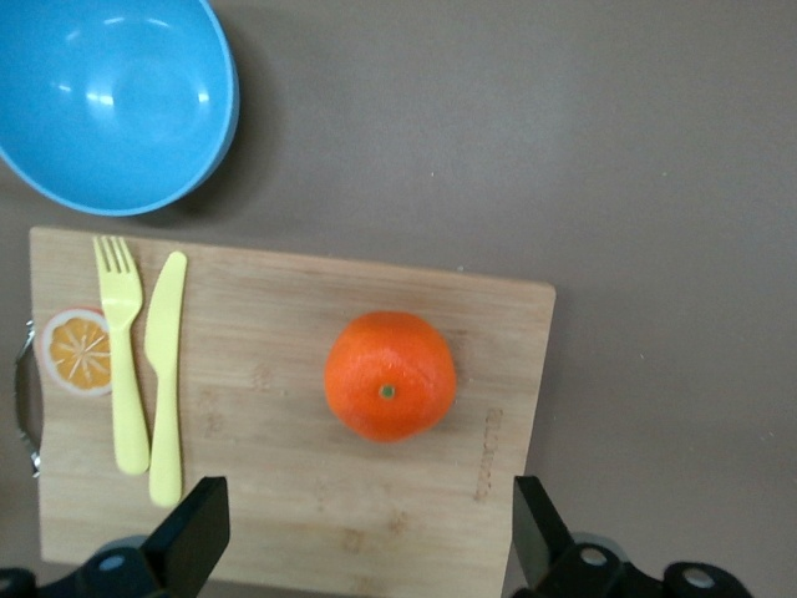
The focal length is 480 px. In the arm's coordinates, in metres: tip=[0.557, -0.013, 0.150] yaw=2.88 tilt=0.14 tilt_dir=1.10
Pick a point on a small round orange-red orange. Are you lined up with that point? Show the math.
Small round orange-red orange: pixel (389, 376)
Going straight down, the gripper lands at: (387, 384)
Offset right in the image ~ 0.001 m
Offset up in the image ~ 0.004 m
Image right, in the arm's axes = (cos(yaw), sin(yaw)) = (cos(2.88), sin(2.88)) = (-0.966, 0.259)
Image up, in the arm's axes = (-sin(yaw), cos(yaw)) = (-0.259, -0.966)
Move = offset right * image right + offset up * image up = 0.001 * (-0.966, 0.259) + 0.004 * (-0.259, -0.966) = (-0.002, -0.004) m
Target = tip + move = (0.557, -0.013) + (-0.002, -0.004) = (0.555, -0.017) m
Distance to move = sqrt((-0.002)**2 + (-0.004)**2) = 0.004 m
Lined up (within 0.02 m)? 0.004 < 0.02, so yes
